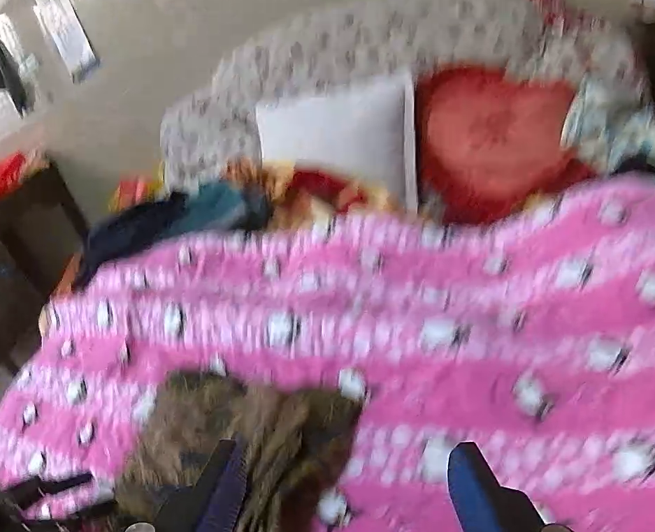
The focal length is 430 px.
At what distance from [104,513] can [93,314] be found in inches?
17.65

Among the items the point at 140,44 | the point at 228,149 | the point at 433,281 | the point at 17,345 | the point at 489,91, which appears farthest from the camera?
the point at 17,345

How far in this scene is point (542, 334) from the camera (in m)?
0.436

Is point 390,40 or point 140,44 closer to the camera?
point 390,40

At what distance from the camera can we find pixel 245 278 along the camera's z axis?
2.411 feet

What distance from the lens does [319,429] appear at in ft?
1.312

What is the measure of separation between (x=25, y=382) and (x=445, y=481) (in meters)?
0.731

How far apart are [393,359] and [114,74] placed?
5.440 ft

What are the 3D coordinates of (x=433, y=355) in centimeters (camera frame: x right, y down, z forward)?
(10.5, 8.7, 41.2)

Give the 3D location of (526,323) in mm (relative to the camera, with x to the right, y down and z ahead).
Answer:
(228, 61, 454)

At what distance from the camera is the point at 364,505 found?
0.333 m

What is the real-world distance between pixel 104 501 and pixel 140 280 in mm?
529

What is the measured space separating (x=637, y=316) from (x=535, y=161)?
43.7 cm

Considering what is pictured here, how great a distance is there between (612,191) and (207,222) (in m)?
0.775

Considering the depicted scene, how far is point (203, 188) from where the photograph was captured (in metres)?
1.036

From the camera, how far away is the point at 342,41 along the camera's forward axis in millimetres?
967

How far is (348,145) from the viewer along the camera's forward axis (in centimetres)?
94.0

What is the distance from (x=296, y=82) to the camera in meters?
1.038

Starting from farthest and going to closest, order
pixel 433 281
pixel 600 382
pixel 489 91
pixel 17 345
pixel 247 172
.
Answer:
pixel 17 345 → pixel 247 172 → pixel 489 91 → pixel 433 281 → pixel 600 382

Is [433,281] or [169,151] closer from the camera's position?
[433,281]

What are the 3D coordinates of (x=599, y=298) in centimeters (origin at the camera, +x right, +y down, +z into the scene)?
(31.8, 2.7, 43.2)

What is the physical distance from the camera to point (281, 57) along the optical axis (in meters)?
1.033
